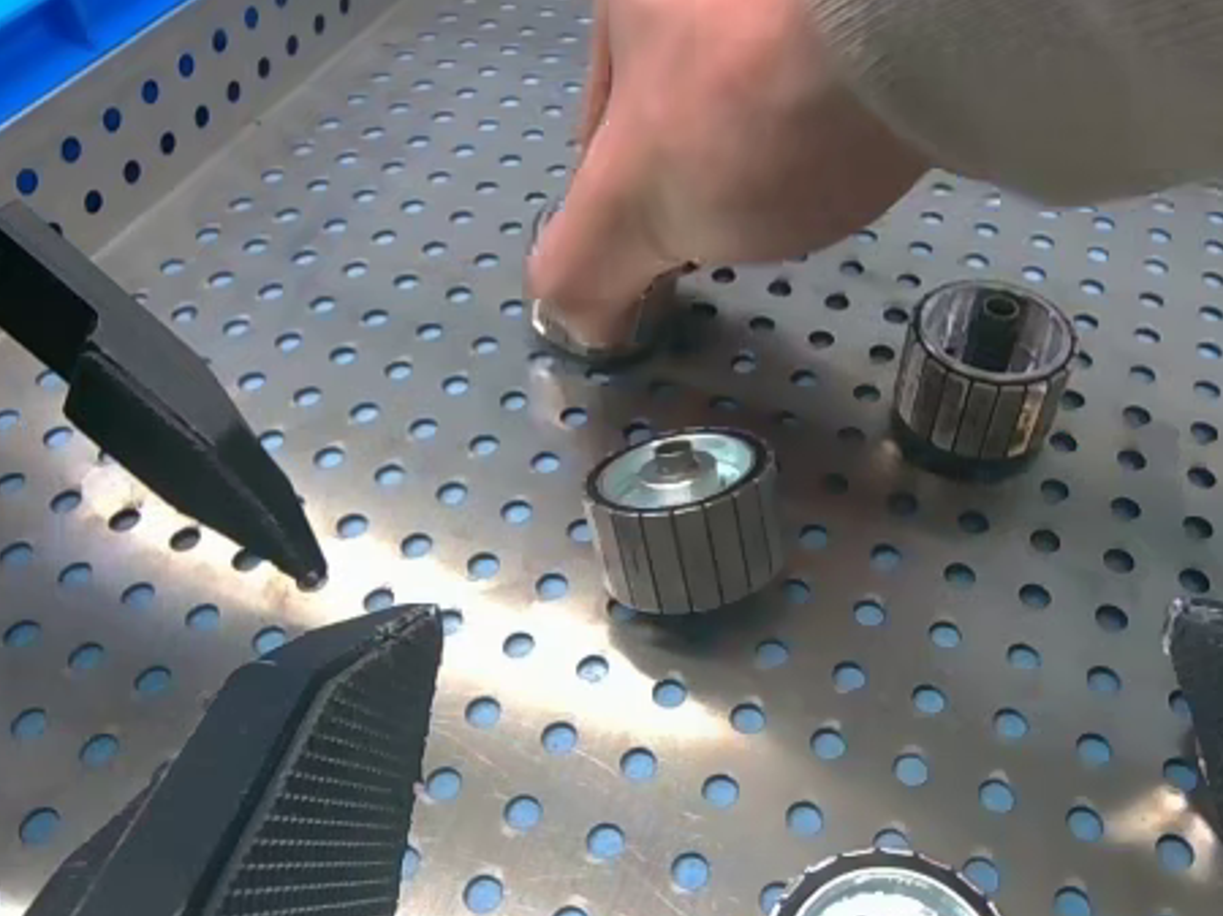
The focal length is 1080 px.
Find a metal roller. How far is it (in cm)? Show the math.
Position in the image: (680, 504)
Endpoints: (593, 532), (776, 511)
Span in the image = sqrt((776 - 593)**2 + (532 - 511)**2) = 184 px
Real span ~ 3.5 cm
Depth = focal length * real span / span in the image = 1080 * 3.5 / 184 = 20.5 cm
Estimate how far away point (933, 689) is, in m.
0.212
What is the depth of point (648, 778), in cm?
19.7
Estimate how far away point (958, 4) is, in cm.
12.7
